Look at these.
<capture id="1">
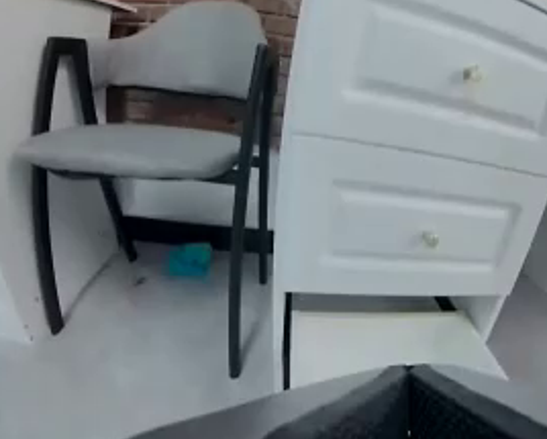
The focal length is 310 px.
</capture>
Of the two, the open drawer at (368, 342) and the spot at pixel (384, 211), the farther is the open drawer at (368, 342).
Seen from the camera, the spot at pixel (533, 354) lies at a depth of 59.9cm.
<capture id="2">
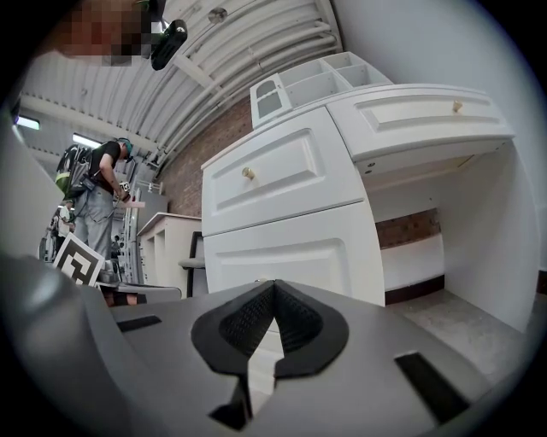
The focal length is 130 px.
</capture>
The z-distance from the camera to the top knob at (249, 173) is 25.5cm.
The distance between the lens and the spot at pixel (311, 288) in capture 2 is 8.9cm.
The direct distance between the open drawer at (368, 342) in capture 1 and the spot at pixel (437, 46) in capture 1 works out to 44.5cm.
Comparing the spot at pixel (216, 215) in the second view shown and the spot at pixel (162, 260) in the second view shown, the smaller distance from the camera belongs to the spot at pixel (216, 215) in the second view shown.
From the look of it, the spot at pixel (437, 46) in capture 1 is 27.9cm from the camera.
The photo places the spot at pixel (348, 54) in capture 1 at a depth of 30.1cm.
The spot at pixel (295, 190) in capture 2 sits 22.3cm from the camera.
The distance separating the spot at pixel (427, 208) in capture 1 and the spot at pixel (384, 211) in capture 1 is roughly 5.8cm.
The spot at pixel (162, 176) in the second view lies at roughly 263.7cm from the camera.
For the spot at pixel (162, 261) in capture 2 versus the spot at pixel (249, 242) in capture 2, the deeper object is the spot at pixel (162, 261) in capture 2.
